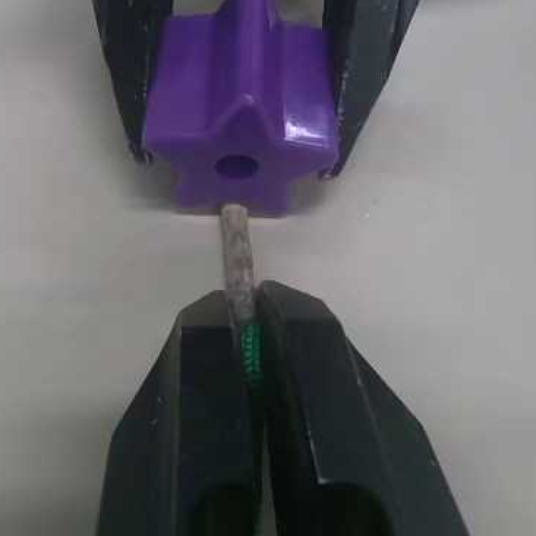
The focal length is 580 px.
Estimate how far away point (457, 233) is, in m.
0.105
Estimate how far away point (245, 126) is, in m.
0.086
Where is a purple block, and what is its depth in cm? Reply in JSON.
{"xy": [240, 100], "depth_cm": 8.4}
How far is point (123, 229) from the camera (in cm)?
11.0
